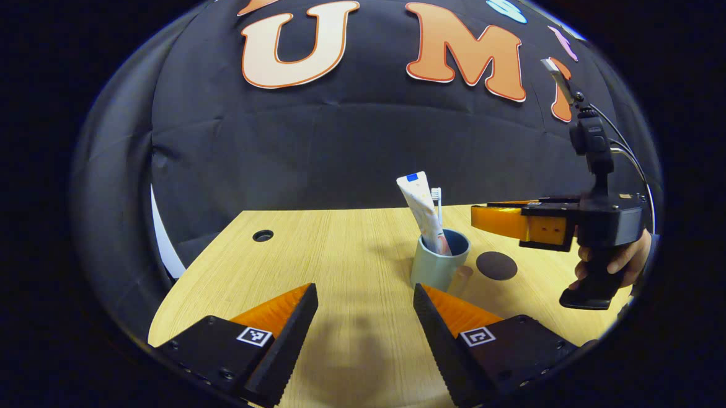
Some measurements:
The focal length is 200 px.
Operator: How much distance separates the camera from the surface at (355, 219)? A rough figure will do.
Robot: Somewhere near 55 cm.
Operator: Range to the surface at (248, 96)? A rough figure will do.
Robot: Depth: 37 cm.
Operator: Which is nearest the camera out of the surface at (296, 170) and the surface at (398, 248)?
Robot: The surface at (398, 248) is closer to the camera.
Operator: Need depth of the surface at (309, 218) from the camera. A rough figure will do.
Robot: 56 cm.
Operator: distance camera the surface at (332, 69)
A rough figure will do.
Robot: The depth is 35 cm.
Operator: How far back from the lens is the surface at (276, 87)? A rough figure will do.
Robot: Around 37 cm.
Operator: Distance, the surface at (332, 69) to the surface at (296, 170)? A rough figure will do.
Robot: It's about 31 cm.
